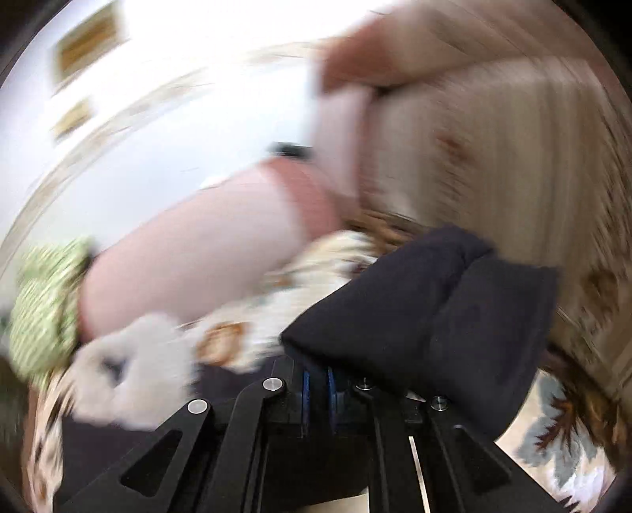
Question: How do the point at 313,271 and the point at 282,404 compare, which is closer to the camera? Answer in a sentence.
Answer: The point at 282,404 is closest.

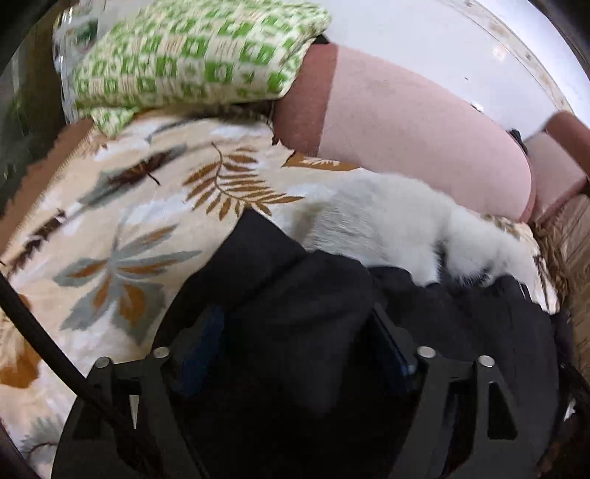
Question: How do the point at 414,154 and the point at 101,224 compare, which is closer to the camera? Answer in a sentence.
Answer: The point at 101,224 is closest.

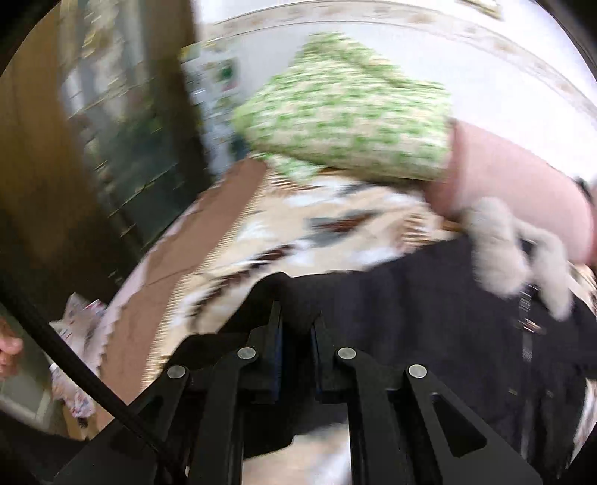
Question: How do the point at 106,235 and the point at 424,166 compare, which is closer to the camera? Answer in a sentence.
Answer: The point at 424,166 is closest.

